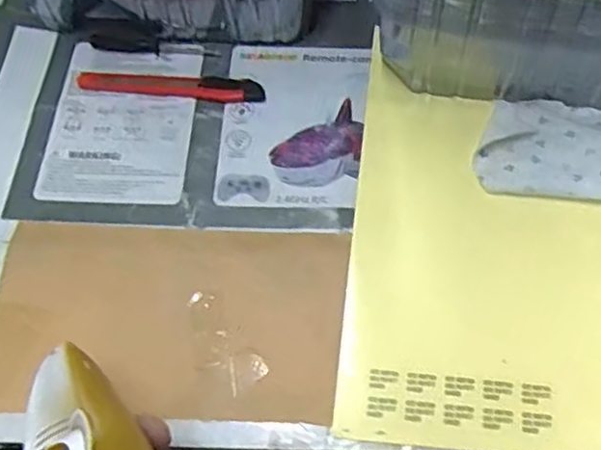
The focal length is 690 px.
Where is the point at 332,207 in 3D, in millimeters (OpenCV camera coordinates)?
(20, -10, 421)

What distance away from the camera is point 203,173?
1.437 ft

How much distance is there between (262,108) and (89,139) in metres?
0.11

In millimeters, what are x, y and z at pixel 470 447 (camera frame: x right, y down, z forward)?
(86, 113, 347)

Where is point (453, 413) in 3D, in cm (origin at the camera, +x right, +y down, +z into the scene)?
(7.9, 9.8, 35.3)

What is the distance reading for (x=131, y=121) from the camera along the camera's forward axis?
463mm

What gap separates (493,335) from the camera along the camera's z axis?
0.37 metres

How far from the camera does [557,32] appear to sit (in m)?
0.38

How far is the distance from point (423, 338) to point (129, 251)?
16.8cm

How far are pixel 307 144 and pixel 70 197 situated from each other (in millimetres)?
150

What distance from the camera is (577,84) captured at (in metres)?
0.42

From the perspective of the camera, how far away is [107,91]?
0.48 metres

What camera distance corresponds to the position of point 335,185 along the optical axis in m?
0.43

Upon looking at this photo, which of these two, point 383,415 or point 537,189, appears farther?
point 537,189

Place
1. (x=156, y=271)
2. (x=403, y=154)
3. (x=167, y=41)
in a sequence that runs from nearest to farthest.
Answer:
1. (x=156, y=271)
2. (x=403, y=154)
3. (x=167, y=41)

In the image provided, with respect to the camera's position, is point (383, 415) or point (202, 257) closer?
point (383, 415)

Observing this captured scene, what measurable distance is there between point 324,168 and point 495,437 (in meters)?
0.19

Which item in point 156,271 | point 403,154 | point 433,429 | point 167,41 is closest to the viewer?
point 433,429

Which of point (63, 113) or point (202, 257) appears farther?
point (63, 113)

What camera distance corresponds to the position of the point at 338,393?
0.36 m

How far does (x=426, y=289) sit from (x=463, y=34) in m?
0.15

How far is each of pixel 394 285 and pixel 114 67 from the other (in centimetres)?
26.1

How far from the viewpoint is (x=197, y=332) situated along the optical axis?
0.39m
